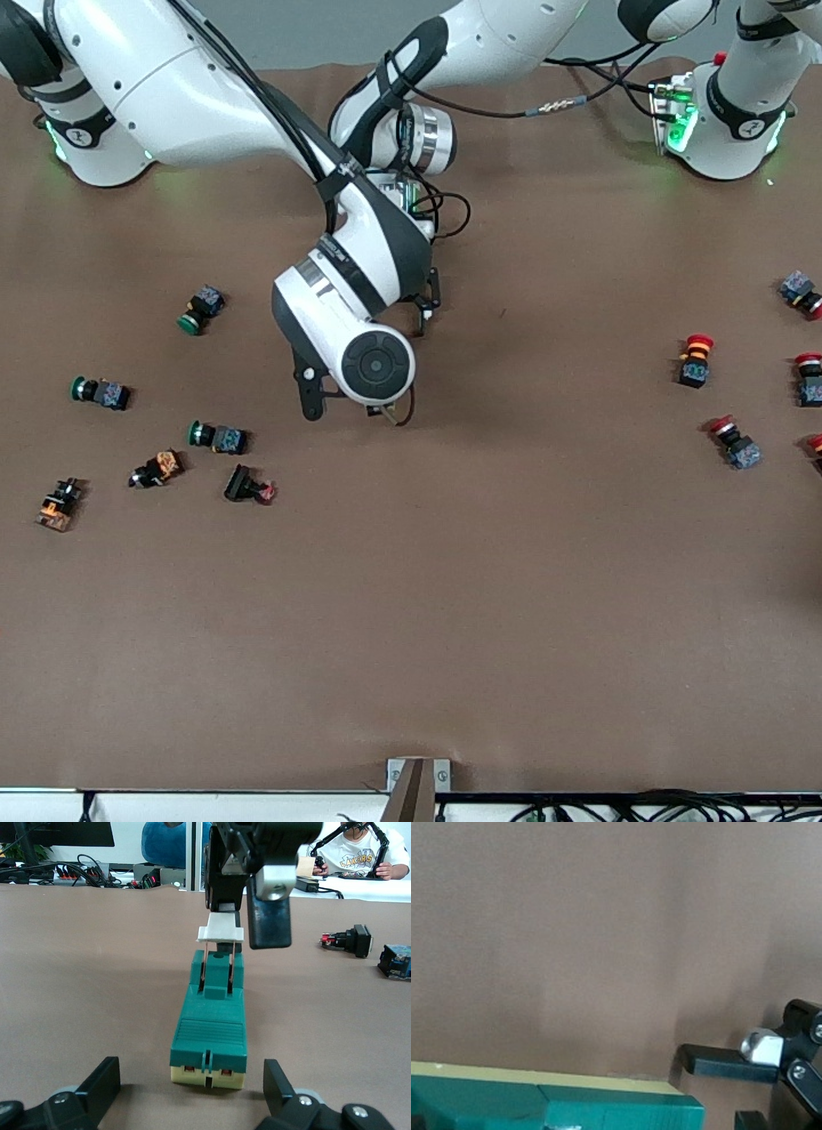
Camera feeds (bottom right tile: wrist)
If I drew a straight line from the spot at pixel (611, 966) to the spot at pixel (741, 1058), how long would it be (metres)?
0.076m.
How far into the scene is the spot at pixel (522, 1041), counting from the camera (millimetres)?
203mm.
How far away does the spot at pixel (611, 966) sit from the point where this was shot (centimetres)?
21.6cm.
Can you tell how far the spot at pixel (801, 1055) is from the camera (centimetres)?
23.8cm.
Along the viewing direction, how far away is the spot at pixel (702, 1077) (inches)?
9.7in.
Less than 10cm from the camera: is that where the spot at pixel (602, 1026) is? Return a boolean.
False
